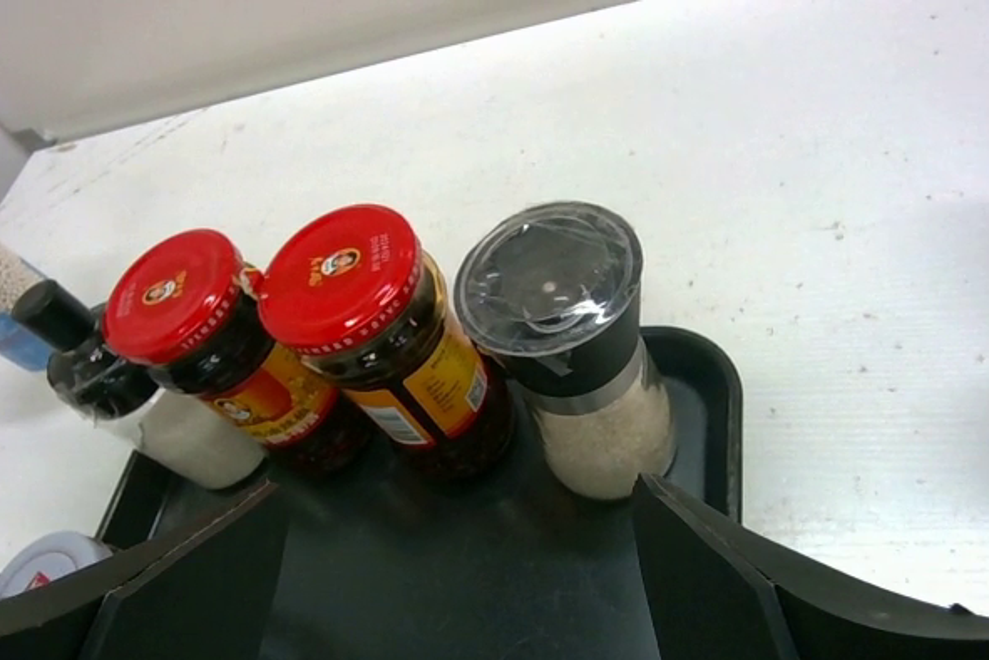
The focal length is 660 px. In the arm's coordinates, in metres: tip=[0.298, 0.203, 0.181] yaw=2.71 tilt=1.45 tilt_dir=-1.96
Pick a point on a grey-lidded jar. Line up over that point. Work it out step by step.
Grey-lidded jar: pixel (549, 285)
Going straight down, the gripper lands at: (602, 648)
Gap right in the picture ≈ 0.020 m (as if seen from straight overhead; perspective puts the point's pixel left of the landing spot)
Gap up in the picture ≈ 0.080 m
Picture right, in the arm's axes = (cos(yaw), sin(yaw)) = (cos(2.71), sin(2.71)) = (-0.908, 0.418)
Picture up, in the arm's axes = (-sin(yaw), cos(yaw)) = (-0.418, -0.908)
Move = gap right × picture right + gap up × picture up = 0.020 × (-0.908, 0.418) + 0.080 × (-0.418, -0.908) = (-0.052, -0.064) m
Goal = tip + move = (0.298, 0.203) + (-0.052, -0.064) = (0.246, 0.139) m
Length of the move = √((-0.052)² + (-0.064)²) = 0.082 m
Already lined up (within 0.02 m)? 0.082 ≥ 0.02, so no
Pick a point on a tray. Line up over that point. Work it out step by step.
Tray: pixel (461, 652)
Going straight down, the gripper lands at: (602, 648)
Gap right in the picture ≈ -0.063 m
Gap up in the picture ≈ 0.004 m
Picture right, in the arm's axes = (cos(yaw), sin(yaw)) = (cos(2.71), sin(2.71)) = (-0.908, 0.418)
Picture up, in the arm's axes = (-sin(yaw), cos(yaw)) = (-0.418, -0.908)
Move = gap right × picture right + gap up × picture up = -0.063 × (-0.908, 0.418) + 0.004 × (-0.418, -0.908) = (0.056, -0.030) m
Goal = tip + move = (0.298, 0.203) + (0.056, -0.030) = (0.354, 0.173) m
Length of the move = √(0.056² + (-0.030)²) = 0.064 m
Already lined up (within 0.02 m)? 0.064 ≥ 0.02, so no
